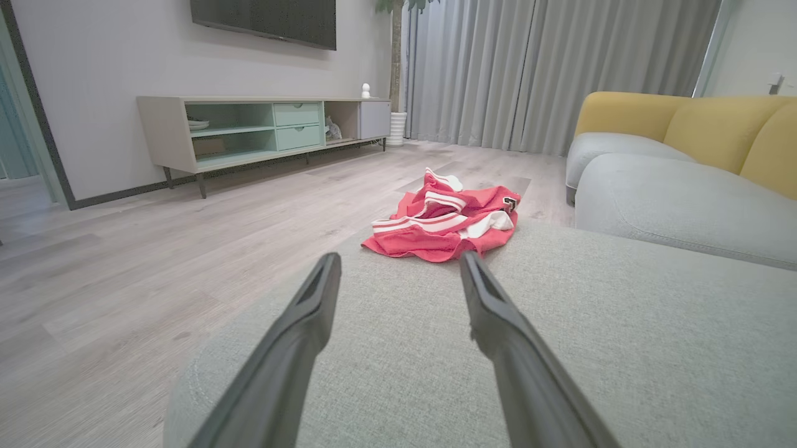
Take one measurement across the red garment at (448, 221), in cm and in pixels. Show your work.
Physical size ≈ 16.8 cm
Endpoints: (397, 209), (509, 236)
Apparent size = √((509 − 397)² + (236 − 209)²) = 115 px
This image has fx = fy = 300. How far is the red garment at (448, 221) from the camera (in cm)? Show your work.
Distance from the camera = focal length × physical size / apparent size = 300 × 16.8 / 115 = 43.8 cm
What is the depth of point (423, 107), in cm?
388.0
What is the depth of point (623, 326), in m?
0.260
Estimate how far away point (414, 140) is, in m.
3.873
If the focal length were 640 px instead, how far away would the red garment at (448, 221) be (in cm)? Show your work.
Distance from the camera = focal length × physical size / apparent size = 640 × 16.8 / 115 = 93.5 cm
